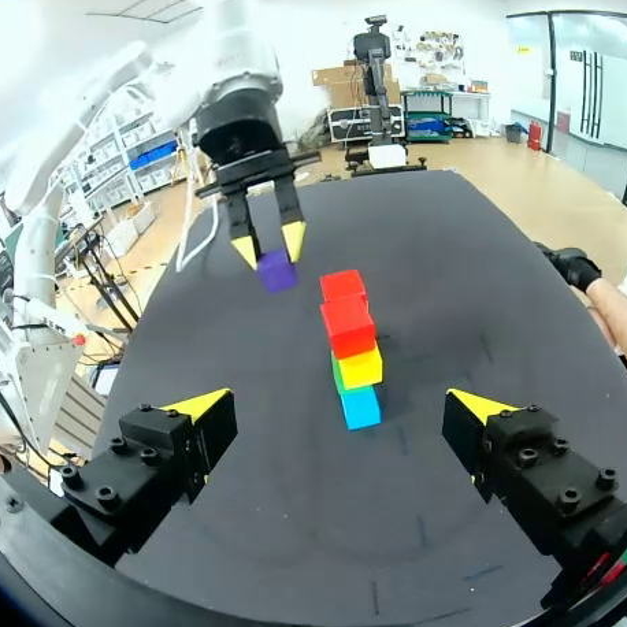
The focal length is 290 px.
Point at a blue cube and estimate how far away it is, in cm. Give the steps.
Location: (360, 404)
Edges: (343, 412), (378, 404)
Size in pixels = sqrt((378 - 343)^2 + (412 - 404)^2) = 36 px
True size ≈ 3.1 cm
Depth = focal length * true size / size in pixels = 290 * 3.1 / 36 = 25.0 cm
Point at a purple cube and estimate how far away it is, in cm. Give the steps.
Location: (275, 269)
Edges: (268, 254), (285, 288)
Size in pixels = sqrt((285 - 268)^2 + (288 - 254)^2) = 38 px
True size ≈ 3.7 cm
Depth = focal length * true size / size in pixels = 290 * 3.7 / 38 = 28.2 cm
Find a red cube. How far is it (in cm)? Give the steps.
Location: (348, 322)
Edges: (341, 297), (358, 353)
Size in pixels = sqrt((358 - 341)^2 + (353 - 297)^2) = 59 px
True size ≈ 4.2 cm
Depth = focal length * true size / size in pixels = 290 * 4.2 / 59 = 20.6 cm
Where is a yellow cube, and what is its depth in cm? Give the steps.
Location: (360, 370)
Edges: (341, 375), (381, 361)
Size in pixels = sqrt((381 - 341)^2 + (375 - 361)^2) = 42 px
True size ≈ 3.1 cm
Depth = focal length * true size / size in pixels = 290 * 3.1 / 42 = 21.4 cm
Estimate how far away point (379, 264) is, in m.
0.42
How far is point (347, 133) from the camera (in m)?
3.40
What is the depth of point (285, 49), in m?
2.85
